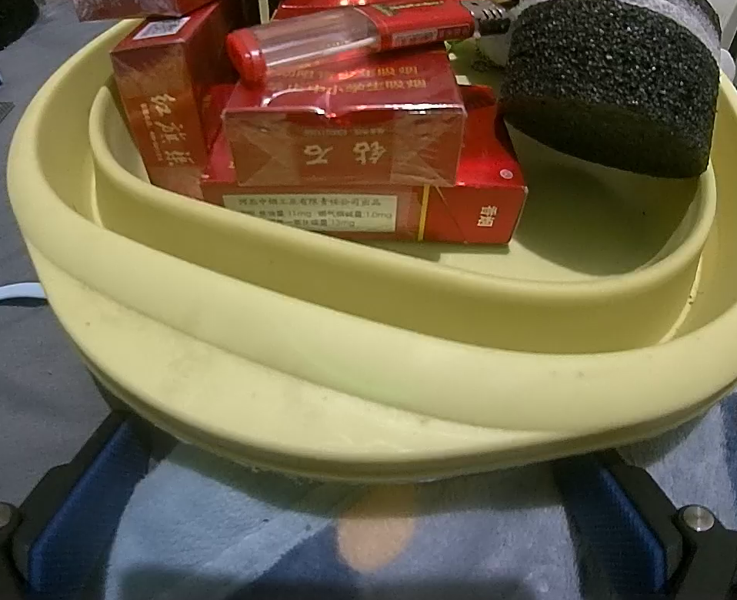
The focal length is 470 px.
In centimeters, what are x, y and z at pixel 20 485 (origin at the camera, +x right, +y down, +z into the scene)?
(-8.2, 4.6, 8.5)

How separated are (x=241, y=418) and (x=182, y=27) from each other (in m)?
0.095

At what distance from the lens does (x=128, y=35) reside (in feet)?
0.320

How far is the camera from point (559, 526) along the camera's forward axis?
0.089 meters

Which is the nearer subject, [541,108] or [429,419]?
[429,419]

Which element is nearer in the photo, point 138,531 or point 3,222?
point 138,531

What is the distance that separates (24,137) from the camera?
0.326 ft

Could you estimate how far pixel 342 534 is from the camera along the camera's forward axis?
0.280ft

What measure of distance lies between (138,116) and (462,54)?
127 mm

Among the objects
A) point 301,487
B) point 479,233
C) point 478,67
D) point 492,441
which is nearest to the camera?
point 492,441

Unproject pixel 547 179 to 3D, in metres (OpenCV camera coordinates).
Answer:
(0.056, -0.037, 0.139)

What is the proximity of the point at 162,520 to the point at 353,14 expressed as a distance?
0.124 metres

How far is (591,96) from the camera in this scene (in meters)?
0.090

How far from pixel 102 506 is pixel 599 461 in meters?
0.097

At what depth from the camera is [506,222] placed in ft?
0.377

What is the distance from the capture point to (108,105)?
0.125 meters

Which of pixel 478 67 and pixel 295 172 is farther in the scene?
pixel 478 67

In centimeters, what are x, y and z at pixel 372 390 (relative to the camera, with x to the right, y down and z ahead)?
(0.1, 1.3, 6.7)

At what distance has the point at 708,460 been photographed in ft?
0.313

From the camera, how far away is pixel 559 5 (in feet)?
0.297

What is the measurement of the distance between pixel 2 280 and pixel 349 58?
0.412 feet

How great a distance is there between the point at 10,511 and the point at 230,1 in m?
0.138

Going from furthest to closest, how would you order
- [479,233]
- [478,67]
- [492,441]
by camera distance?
[478,67]
[479,233]
[492,441]
